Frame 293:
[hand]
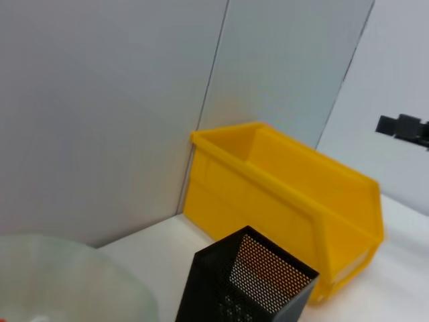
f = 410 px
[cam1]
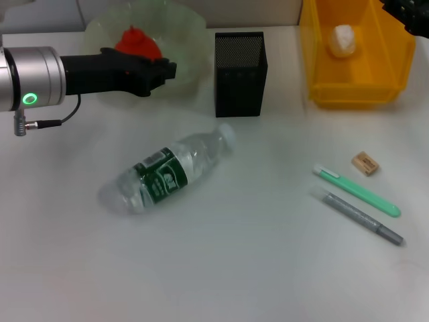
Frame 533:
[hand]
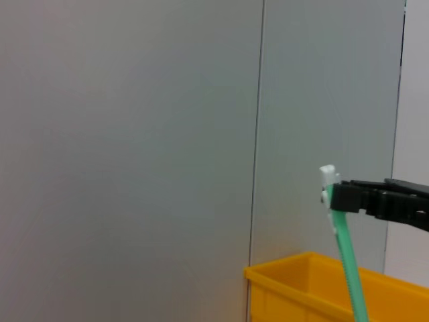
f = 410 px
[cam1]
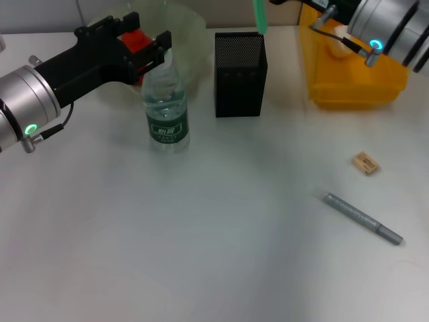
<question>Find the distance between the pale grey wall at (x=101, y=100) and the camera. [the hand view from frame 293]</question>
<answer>In camera coordinates, the pale grey wall at (x=101, y=100) has a depth of 36.1 centimeters.</answer>
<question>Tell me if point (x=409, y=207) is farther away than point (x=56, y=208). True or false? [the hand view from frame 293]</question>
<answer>True.</answer>
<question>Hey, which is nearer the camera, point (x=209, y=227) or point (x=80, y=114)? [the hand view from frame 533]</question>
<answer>Looking at point (x=209, y=227) and point (x=80, y=114), what sits nearer the lens is point (x=80, y=114).</answer>
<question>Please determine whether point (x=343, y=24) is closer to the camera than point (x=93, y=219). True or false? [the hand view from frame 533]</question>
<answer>False.</answer>
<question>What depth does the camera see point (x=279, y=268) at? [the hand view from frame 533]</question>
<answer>From where the picture was taken, point (x=279, y=268) is about 54.8 centimeters away.</answer>
